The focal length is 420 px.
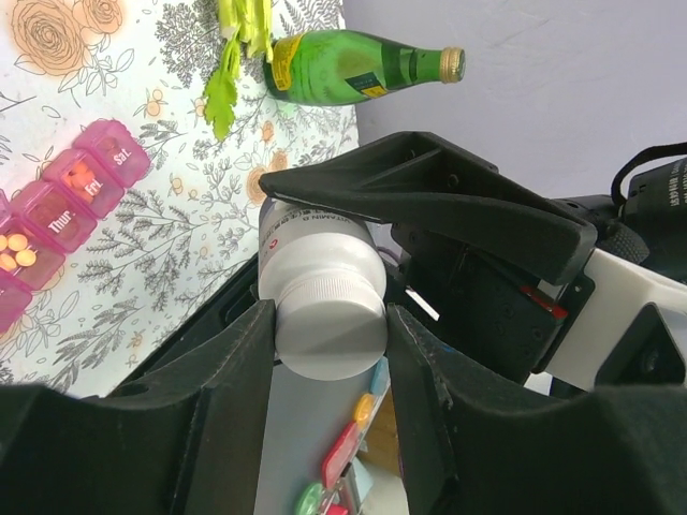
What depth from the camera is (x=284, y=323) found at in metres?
0.136

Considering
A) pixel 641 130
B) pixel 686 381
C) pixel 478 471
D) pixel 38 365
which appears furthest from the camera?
pixel 641 130

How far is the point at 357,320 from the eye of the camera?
13.7 centimetres

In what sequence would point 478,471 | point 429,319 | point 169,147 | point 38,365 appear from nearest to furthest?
point 478,471
point 429,319
point 38,365
point 169,147

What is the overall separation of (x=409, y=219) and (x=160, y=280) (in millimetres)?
258

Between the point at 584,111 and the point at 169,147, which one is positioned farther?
the point at 584,111

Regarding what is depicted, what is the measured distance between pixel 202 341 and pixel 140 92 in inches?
8.89

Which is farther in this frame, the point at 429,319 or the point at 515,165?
the point at 515,165

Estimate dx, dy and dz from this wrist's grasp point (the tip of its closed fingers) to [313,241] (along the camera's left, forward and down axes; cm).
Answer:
(0.6, 0.3, -2.5)

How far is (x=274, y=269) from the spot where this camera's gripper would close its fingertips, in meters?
0.026

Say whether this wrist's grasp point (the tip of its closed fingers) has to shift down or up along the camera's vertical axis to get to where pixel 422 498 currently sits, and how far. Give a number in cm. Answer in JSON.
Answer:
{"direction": "down", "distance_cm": 3.3}

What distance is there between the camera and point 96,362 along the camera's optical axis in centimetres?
31.0

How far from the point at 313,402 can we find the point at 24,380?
0.444 metres

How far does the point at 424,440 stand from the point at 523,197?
104mm

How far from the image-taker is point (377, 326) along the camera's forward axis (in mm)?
139

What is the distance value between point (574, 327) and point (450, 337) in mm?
56

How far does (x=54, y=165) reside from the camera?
252 millimetres

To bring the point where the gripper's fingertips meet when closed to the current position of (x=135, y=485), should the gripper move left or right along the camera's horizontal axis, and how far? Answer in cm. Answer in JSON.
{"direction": "left", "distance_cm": 2.4}

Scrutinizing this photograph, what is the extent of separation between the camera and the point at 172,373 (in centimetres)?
8.3

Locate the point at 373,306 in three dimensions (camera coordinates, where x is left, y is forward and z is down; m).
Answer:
(-0.012, 0.137, 0.015)

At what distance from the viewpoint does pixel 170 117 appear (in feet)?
1.075

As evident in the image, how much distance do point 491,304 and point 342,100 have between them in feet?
0.925

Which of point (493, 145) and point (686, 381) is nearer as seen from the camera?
point (686, 381)

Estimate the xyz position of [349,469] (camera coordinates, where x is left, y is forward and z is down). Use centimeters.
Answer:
(-2.7, 79.7, 39.6)

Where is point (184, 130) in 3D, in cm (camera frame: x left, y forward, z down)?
(12.3, 34.1, -10.7)

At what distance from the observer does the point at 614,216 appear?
214 millimetres

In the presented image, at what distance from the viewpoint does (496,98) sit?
1.761ft
